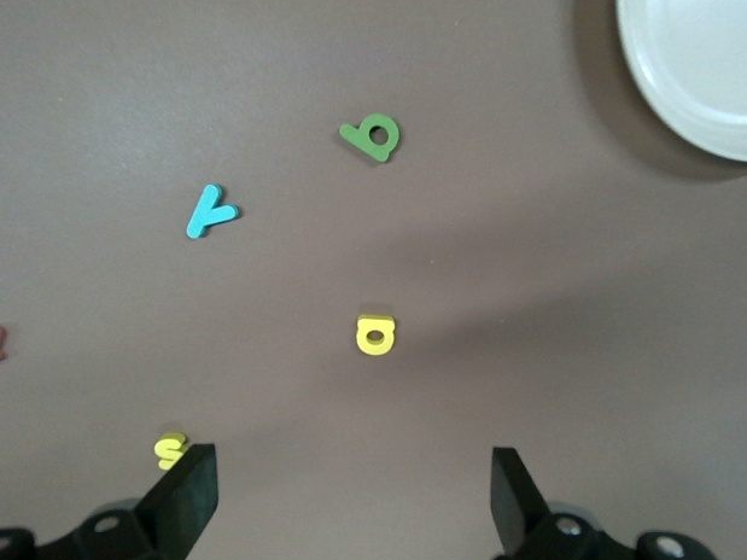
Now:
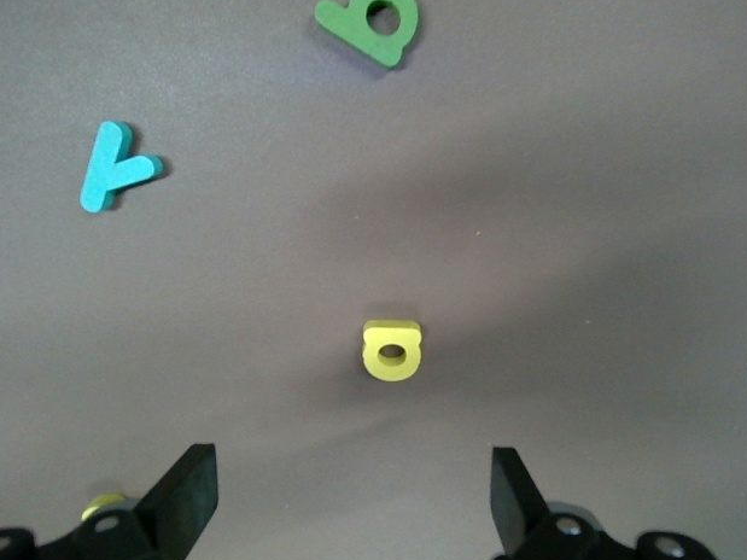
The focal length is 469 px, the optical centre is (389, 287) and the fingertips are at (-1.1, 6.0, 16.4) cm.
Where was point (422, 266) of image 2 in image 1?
[397, 281]
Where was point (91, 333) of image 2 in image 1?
[179, 317]
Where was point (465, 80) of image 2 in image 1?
[425, 170]
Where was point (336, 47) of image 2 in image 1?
[350, 149]
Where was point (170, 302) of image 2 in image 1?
[233, 298]
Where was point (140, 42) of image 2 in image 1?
[232, 139]
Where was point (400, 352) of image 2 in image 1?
[380, 335]
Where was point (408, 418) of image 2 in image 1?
[384, 381]
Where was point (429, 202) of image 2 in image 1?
[402, 242]
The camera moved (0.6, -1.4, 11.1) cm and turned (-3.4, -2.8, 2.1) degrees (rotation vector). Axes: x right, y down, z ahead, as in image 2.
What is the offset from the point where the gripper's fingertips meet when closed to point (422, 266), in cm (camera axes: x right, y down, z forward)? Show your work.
In image 1: (397, 281)
Lens distortion: small, but the parallax is too slight for a reliable depth
Depth by eye ≈ 19.1 cm
Right of the camera = (x − centre x) × depth ÷ focal length = (422 − 389) × 19.1 ÷ 469 = 1.3 cm
Down from the camera = (y − centre y) × depth ÷ focal length = (266 − 287) × 19.1 ÷ 469 = -0.9 cm
Offset = (right, down, depth) − fingertips = (1.3, -0.9, 19.1) − (-1.1, 6.0, 16.4) = (2.4, -6.9, 2.7) cm
Would closing now pinch that exact spot? no
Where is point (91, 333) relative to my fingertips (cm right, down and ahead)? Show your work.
In image 1: (179, 317)
Lens distortion: small
Without the rotation = (179, 317) rotated by (3.4, 2.8, -2.1) degrees = (207, 296)
Parallax in x = 207 − 91 = 116 px
Pixels from centre = 207 − 389 = -182 px
Depth = (focal length × move right − pixels from centre × move ahead) ÷ parallax = (469 × 0.6 − (-182) × 11.1) ÷ 116 = (281.4 − (-2020.2)) ÷ 116 = 2301.6 ÷ 116 = 19.8 cm
Right of the camera = (x − centre x) × depth ÷ focal length = (91 − 389) × 19.8 ÷ 469 = -12.6 cm
Down from the camera = (y − centre y) × depth ÷ focal length = (333 − 287) × 19.8 ÷ 469 = 1.9 cm
Offset = (right, down, depth) − fingertips = (-12.6, 1.9, 19.8) − (-1.1, 6.0, 16.4) = (-11.5, -4.1, 3.4) cm
Would closing now pinch that exact spot? no
